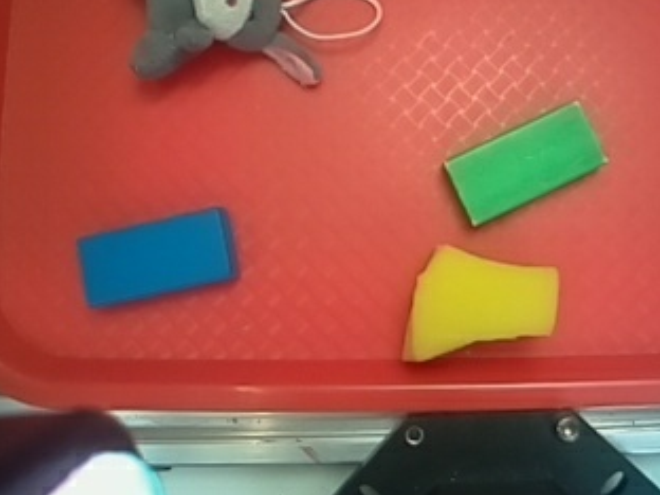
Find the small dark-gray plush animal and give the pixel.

x=210, y=7

